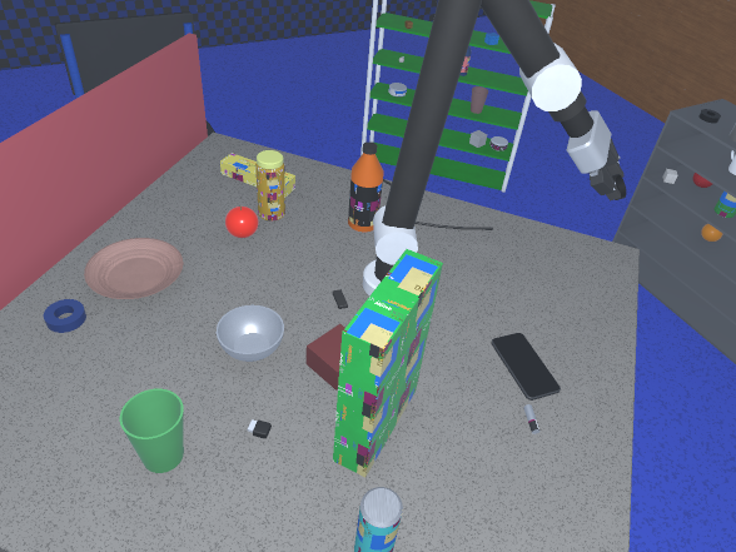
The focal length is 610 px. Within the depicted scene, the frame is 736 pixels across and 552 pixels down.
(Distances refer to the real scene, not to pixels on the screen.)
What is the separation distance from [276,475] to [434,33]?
695 mm

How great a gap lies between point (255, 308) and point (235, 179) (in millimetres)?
488

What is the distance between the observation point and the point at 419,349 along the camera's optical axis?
942 millimetres

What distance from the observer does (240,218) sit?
1.28 m

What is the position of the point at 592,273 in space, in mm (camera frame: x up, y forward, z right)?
(5, 1327, 496)

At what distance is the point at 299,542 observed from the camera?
84.7 centimetres

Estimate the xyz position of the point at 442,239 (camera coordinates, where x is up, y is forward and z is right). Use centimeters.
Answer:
(8.2, 137.3, 16.8)

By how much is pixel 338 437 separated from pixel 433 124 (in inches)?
19.90

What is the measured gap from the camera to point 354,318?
761 mm

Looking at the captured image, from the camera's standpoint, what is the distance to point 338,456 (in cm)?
92.5

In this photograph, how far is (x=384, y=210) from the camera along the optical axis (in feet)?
3.65

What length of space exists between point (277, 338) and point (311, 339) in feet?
0.21

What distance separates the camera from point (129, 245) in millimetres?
1248

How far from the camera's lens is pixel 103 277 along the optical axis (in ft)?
3.90

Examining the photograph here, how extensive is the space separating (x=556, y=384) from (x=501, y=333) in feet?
0.49

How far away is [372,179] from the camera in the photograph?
127.8cm

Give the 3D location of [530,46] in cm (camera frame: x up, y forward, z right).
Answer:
(34.3, 90.5, 24.3)

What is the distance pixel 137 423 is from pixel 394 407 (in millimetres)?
377
